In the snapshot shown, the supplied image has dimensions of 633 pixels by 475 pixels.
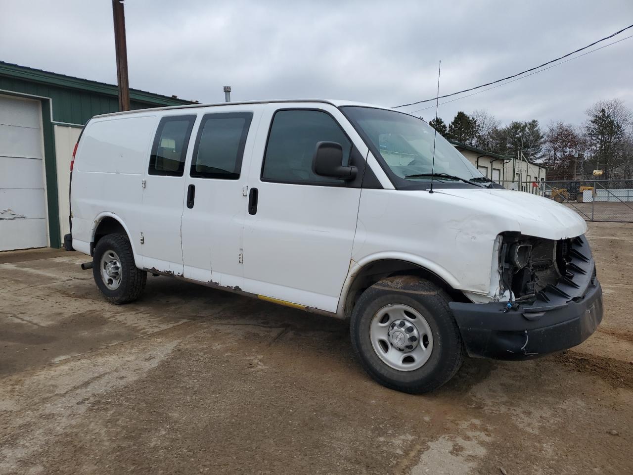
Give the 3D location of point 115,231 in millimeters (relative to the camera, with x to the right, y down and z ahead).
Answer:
(-2500, -71, 5914)

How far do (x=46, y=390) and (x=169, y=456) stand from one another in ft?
4.67

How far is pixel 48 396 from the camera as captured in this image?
3.42m

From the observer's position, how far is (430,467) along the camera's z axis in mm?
2619

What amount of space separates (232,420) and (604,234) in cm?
1379

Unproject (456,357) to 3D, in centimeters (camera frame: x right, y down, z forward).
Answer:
(95, 81, 322)

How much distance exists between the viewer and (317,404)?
332 centimetres

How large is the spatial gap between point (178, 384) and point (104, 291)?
2856 millimetres

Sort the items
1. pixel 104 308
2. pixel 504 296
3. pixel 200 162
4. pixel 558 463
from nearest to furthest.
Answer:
pixel 558 463 → pixel 504 296 → pixel 200 162 → pixel 104 308

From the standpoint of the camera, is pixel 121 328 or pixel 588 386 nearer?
pixel 588 386

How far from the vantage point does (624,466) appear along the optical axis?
2.63 meters

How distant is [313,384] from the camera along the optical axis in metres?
3.67

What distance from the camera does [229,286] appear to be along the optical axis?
4520mm

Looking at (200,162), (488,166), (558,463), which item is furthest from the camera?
(488,166)

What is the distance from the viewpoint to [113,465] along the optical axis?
2.61m

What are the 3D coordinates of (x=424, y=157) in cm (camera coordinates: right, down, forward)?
(92, -68, 405)

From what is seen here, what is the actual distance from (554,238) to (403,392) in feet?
4.90

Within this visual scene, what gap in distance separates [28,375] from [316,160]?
2854mm

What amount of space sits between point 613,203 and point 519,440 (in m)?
33.3

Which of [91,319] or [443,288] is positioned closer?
[443,288]

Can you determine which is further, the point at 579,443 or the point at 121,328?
the point at 121,328

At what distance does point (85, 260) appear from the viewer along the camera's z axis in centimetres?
957

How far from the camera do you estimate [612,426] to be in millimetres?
3070
